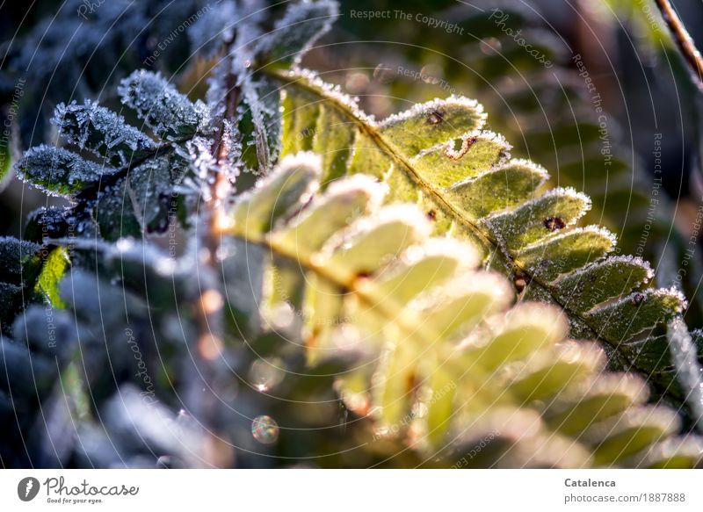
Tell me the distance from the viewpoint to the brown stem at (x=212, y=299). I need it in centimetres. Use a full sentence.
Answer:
The range from the camera to the brown stem at (x=212, y=299) is 14.2 cm.
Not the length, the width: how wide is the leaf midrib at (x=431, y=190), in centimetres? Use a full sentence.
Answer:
The width across the leaf midrib at (x=431, y=190) works out to 0.1 cm.
